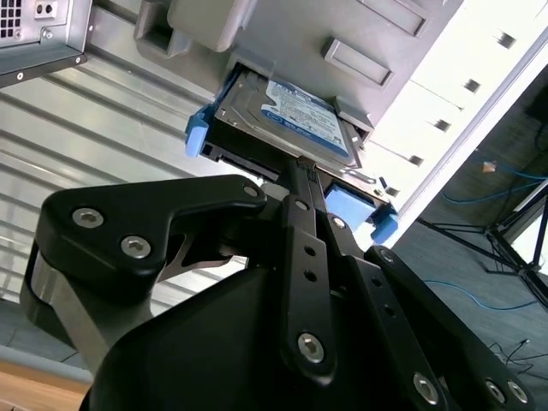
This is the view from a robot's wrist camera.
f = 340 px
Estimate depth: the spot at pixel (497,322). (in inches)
around 62.1 inches

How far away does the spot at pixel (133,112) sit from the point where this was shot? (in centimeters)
around 31.8 centimeters

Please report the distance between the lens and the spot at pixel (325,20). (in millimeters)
around 264 millimeters

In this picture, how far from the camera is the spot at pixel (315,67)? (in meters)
around 0.282 meters

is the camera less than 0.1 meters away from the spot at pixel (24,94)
nope

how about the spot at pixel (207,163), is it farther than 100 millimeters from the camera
yep

